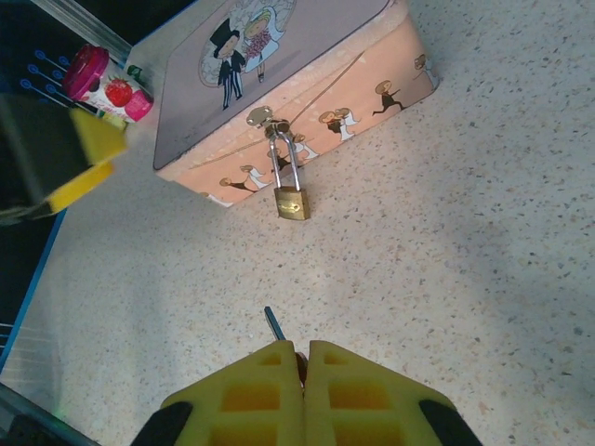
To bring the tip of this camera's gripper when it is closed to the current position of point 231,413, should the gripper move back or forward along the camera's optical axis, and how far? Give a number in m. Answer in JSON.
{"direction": "back", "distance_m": 0.033}

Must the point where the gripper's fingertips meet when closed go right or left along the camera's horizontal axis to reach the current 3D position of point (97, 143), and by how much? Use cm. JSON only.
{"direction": "left", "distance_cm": 12.4}

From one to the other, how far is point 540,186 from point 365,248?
0.376ft

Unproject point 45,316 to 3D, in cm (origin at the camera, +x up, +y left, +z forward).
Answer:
(-14.2, 40.1, 56.9)

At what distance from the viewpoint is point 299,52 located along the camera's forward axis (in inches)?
10.09

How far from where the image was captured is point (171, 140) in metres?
0.326

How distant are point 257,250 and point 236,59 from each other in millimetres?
166

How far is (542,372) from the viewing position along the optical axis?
0.179 m

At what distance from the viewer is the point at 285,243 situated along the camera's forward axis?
1.033 ft

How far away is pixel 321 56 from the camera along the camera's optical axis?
240 millimetres

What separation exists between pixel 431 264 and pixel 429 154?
82 millimetres

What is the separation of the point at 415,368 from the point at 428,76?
204 millimetres

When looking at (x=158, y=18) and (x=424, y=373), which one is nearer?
(x=424, y=373)

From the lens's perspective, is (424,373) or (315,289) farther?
(315,289)

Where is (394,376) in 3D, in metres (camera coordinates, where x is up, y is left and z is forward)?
(-0.030, -0.019, 0.072)

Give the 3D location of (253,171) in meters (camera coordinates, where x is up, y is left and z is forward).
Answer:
(0.050, 0.041, 0.332)

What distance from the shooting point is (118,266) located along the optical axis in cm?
48.2

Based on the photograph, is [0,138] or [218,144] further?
[218,144]

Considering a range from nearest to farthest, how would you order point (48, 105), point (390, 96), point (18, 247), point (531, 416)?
point (531, 416) < point (48, 105) < point (390, 96) < point (18, 247)

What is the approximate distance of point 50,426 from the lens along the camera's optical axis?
0.434 metres

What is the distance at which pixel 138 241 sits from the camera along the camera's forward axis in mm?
473

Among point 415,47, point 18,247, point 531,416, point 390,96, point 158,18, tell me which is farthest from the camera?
point 158,18

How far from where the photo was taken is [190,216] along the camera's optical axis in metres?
0.420

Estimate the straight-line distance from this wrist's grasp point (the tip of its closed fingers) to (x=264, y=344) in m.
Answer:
0.207

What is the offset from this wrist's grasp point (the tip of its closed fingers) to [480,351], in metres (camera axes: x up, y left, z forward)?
(-0.034, -0.098, 0.106)

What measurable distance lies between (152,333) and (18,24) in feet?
2.358

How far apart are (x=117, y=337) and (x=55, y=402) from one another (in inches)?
5.31
